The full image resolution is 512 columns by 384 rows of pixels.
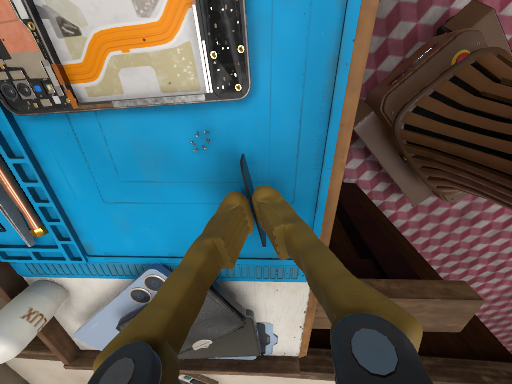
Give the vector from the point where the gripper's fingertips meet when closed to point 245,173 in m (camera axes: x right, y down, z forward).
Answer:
(-0.005, -0.021, -0.012)

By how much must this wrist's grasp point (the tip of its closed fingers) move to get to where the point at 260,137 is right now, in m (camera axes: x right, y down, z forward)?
(0.005, -0.047, 0.004)

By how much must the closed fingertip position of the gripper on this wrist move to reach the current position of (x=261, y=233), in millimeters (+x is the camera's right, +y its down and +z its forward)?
(5, 19, 6)

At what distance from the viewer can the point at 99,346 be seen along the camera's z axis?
0.806 ft

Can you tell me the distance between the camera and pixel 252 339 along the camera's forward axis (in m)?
0.24

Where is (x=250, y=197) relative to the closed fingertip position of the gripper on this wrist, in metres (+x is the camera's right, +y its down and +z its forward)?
(-0.002, -0.006, -0.009)

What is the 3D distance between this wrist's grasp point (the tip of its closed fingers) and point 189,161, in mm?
58

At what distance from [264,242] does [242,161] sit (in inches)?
2.44

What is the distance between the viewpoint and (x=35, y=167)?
5.96 inches

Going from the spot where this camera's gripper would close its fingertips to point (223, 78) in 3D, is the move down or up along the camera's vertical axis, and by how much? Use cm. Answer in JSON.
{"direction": "up", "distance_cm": 7.5}

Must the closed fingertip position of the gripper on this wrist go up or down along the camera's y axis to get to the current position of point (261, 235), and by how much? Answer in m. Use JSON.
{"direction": "down", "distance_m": 0.020}

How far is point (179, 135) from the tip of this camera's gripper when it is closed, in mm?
70

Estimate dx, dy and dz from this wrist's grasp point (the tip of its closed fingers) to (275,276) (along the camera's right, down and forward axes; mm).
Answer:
(21, 75, 69)

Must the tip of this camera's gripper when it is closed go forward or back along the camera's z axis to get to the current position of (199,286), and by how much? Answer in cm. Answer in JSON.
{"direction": "back", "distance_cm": 4.9}

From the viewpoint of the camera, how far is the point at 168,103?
12.6 centimetres

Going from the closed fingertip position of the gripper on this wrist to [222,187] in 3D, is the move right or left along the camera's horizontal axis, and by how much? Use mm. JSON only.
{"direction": "left", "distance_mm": 24}

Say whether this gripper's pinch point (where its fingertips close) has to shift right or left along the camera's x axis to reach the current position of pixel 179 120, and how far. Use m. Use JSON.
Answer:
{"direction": "left", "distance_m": 0.049}

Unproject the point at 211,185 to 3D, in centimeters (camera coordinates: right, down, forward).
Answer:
(-3.4, -0.5, 15.8)

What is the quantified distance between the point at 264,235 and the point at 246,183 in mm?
52

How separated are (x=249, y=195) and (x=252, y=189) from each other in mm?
15
